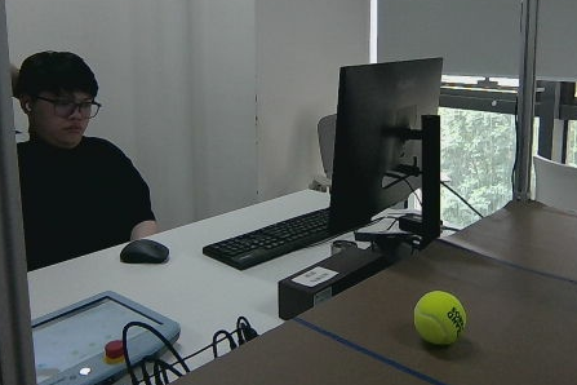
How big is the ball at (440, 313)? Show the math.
True size ≈ 6.6 cm
Endpoints: (440, 291), (440, 344)
Size in pixels = 344 - 291 = 53 px
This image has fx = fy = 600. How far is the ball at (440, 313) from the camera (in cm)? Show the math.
Depth = focal length × true size / size in pixels = 600 × 6.6 / 53 = 74.7 cm
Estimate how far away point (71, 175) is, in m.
1.622
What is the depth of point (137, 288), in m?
1.183
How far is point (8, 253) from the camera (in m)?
0.522
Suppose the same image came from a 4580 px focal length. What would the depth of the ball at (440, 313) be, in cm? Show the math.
Depth = focal length × true size / size in pixels = 4580 × 6.6 / 53 = 570.3 cm
